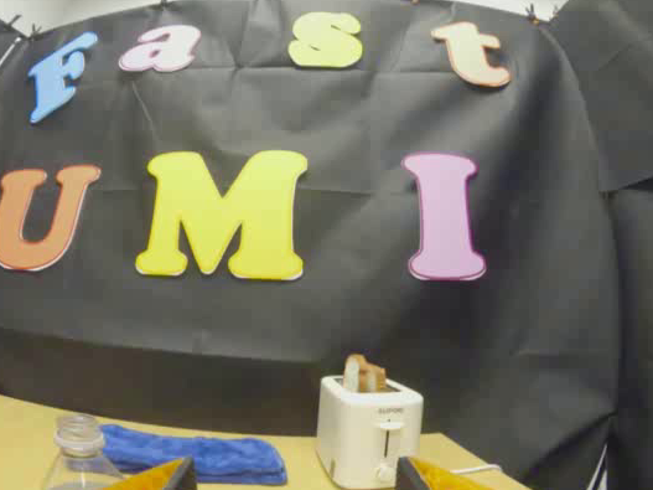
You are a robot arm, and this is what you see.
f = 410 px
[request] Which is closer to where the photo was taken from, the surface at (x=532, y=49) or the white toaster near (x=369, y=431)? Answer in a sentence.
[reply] That's the white toaster near (x=369, y=431).
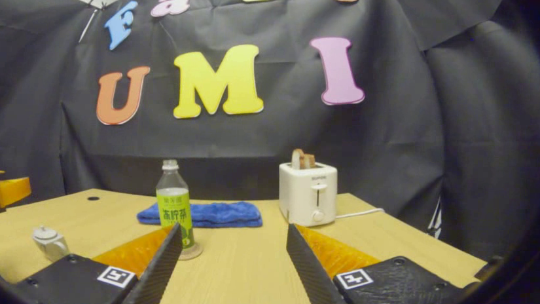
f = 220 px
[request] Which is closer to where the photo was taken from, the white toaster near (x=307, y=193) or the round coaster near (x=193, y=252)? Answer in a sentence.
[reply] That's the round coaster.
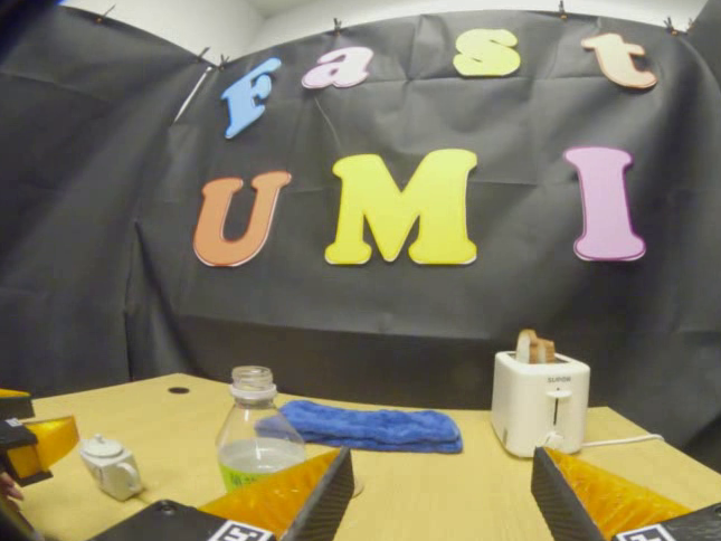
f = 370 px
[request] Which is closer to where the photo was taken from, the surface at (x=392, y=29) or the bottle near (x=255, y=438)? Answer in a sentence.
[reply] That's the bottle near (x=255, y=438).
